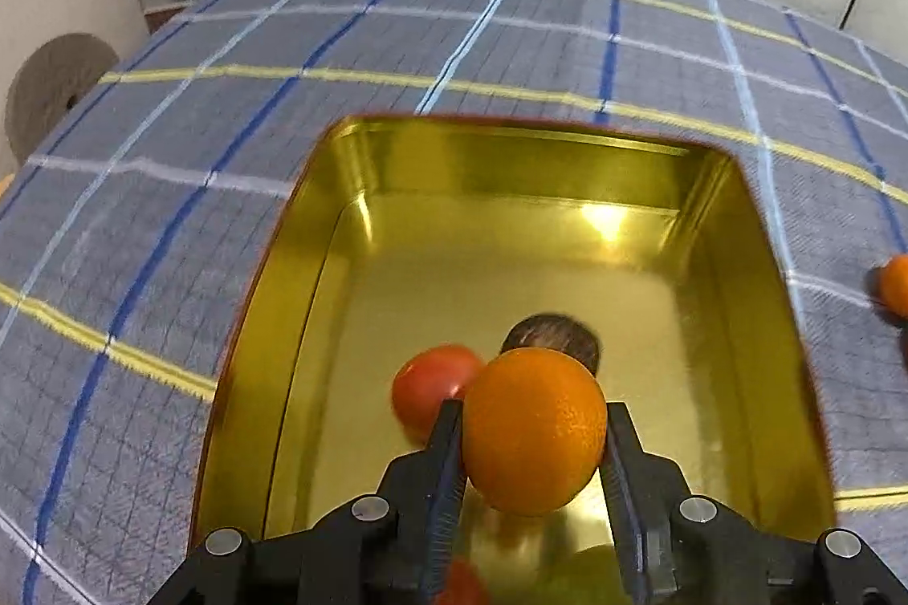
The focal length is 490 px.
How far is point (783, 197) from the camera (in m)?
0.257
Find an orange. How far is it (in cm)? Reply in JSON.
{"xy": [535, 408], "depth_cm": 9.8}
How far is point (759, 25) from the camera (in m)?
0.418
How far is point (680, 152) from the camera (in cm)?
20.1
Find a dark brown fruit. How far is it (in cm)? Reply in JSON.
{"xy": [558, 331], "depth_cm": 16.9}
